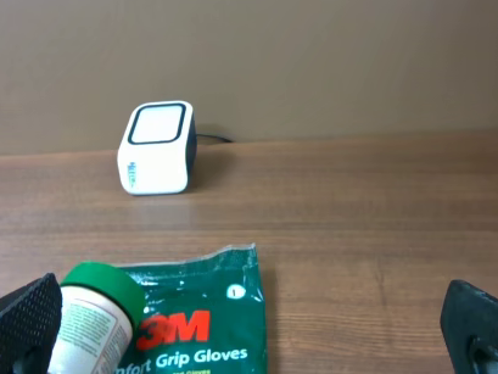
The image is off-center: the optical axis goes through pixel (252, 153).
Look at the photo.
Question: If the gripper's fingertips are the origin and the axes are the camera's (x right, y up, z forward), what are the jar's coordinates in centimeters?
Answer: (-10.0, -7.1, 16.8)

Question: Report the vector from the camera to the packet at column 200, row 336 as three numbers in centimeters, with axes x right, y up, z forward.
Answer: (-3.8, -13.5, 29.0)

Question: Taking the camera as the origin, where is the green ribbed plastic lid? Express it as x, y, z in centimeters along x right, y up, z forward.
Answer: (-10.8, -8.8, 28.0)

